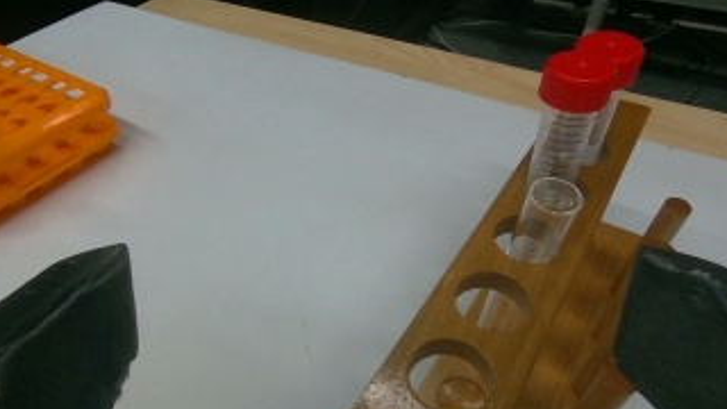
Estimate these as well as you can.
Planning a pinch grasp on the red cap seen at (578, 82): how wide is it in centimeters? Use a full sentence. The physical width of the red cap seen at (578, 82) comes out to 2.0 centimetres.
how far away is the orange multi-well tube rack seen at (19, 117) from the camera in this shot
(in centimeters) Use a full sentence. The distance between the camera and the orange multi-well tube rack seen at (19, 117) comes out to 31.9 centimetres.
Give the 3D distance separating the red cap seen at (578, 82) and the orange multi-well tube rack seen at (19, 117). (in centimeters) Use a full sentence. The distance of the red cap seen at (578, 82) from the orange multi-well tube rack seen at (19, 117) is about 32.5 centimetres.
